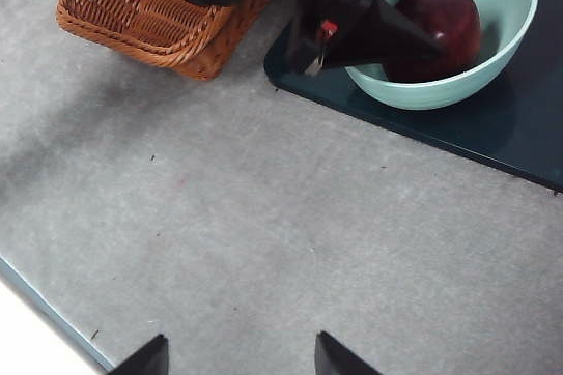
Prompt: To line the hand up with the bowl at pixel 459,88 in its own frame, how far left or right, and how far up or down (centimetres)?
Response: You'd move 13.1cm to the right and 5.3cm up.

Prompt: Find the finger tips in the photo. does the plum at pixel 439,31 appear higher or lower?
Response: In the photo, the plum at pixel 439,31 appears higher than the finger tips.

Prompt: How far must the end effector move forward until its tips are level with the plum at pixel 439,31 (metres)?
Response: 0.203m ahead.

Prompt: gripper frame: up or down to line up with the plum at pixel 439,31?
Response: You'd move up.

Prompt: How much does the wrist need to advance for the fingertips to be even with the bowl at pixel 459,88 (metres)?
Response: 0.190m.

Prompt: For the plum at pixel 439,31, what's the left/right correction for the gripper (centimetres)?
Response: My estimate is 11.9cm to the right.

